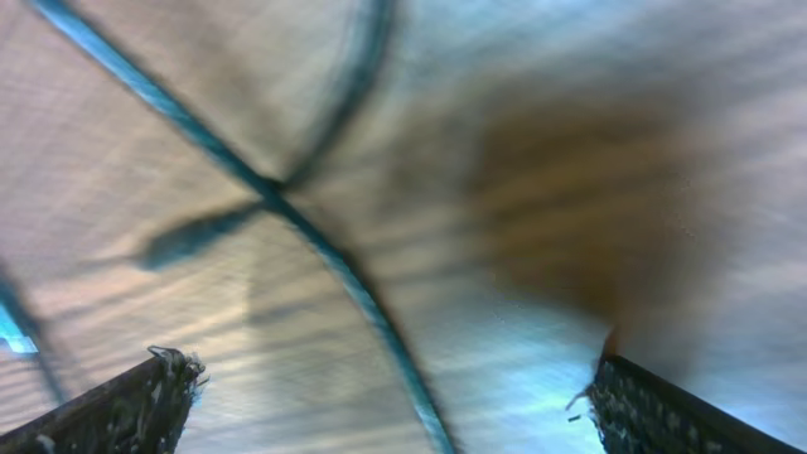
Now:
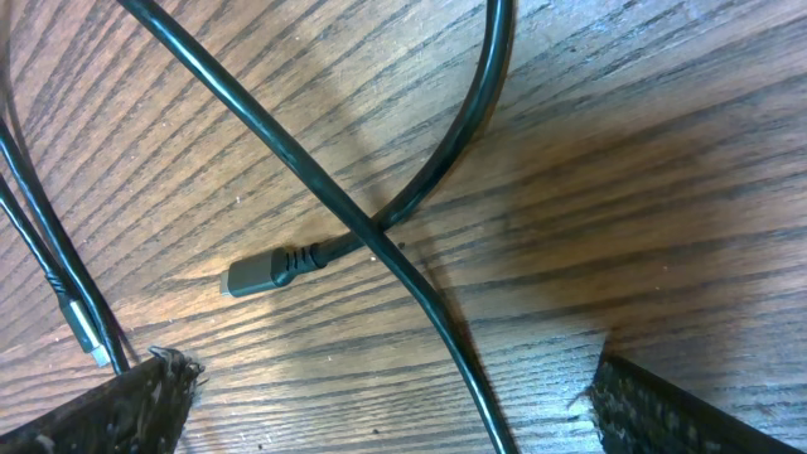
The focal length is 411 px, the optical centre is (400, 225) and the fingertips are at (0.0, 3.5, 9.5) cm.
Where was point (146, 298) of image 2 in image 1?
[62, 282]
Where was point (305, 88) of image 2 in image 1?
[212, 52]
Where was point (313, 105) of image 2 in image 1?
[220, 69]
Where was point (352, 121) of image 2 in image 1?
[257, 83]
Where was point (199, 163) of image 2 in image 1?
[101, 134]
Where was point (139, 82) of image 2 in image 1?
[23, 48]
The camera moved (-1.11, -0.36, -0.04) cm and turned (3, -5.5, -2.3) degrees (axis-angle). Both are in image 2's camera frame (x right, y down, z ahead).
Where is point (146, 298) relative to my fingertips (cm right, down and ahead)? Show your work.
Same point in image 1: (62, 282)
Lens distortion: small, but there's too little parallax to triangulate reliably
Estimated depth ≈ 15.3 cm
Right of the camera = (x - centre x) × depth / focal length = (146 - 400) × 15.3 / 411 = -9.5 cm
Down from the camera = (y - centre y) × depth / focal length = (298 - 225) × 15.3 / 411 = 2.7 cm
Offset = (right, down, depth) - fingertips = (-9.5, 2.7, 15.3) - (0.0, 3.5, 9.5) = (-9.5, -0.8, 5.8) cm
Would the fingertips close on that exact spot? no
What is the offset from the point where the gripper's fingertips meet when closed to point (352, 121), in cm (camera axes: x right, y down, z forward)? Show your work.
Same point in image 1: (257, 83)
Lens distortion: small
Without the rotation = (257, 83) rotated by (-3, 5.5, 2.3) degrees = (307, 106)
Disparity in x = 307 - 352 = -45 px
Pixels from centre = 307 - 400 = -93 px
Depth = (focal length × move right - pixels from centre × move ahead) / disparity = (411 × (-1.11) - (-93) × (-0.04)) / (-45) = (-456.21 - 3.72) / (-45) = -459.93 / (-45) = 10.2 cm
Right of the camera = (x - centre x) × depth / focal length = (352 - 400) × 10.2 / 411 = -1.2 cm
Down from the camera = (y - centre y) × depth / focal length = (121 - 225) × 10.2 / 411 = -2.6 cm
Offset = (right, down, depth) - fingertips = (-1.2, -2.6, 10.2) - (0.0, 3.5, 9.5) = (-1.2, -6.1, 0.7) cm
Would the fingertips close on that exact spot? no
